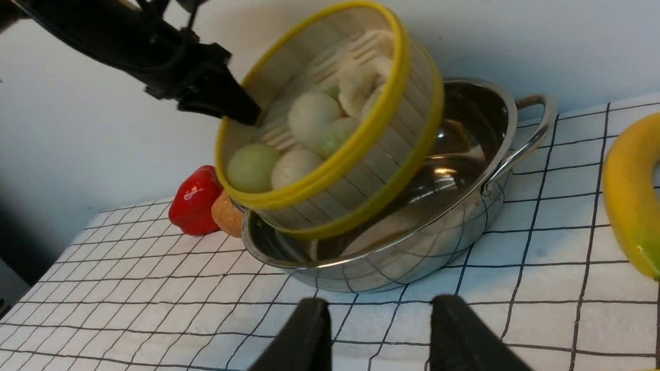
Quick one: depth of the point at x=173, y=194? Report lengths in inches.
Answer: 35.3 inches.
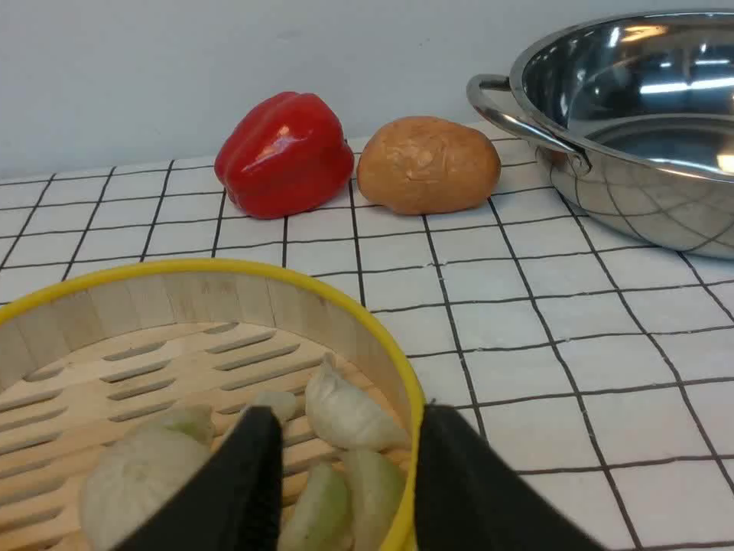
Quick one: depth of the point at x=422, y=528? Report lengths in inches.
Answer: 4.4 inches.
